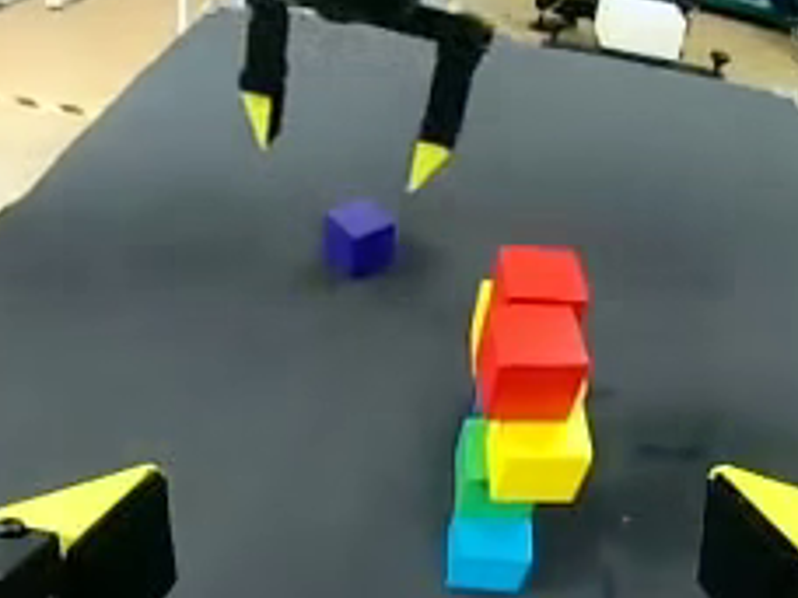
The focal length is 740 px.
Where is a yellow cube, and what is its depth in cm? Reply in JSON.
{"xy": [537, 456], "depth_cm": 23.9}
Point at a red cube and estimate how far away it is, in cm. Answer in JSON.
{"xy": [530, 347], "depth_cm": 23.6}
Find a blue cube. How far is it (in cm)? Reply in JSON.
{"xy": [491, 550], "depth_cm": 26.7}
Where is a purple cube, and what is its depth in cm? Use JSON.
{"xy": [358, 229], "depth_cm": 42.6}
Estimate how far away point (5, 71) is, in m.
2.211
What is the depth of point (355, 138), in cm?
57.3
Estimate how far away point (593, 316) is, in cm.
43.5
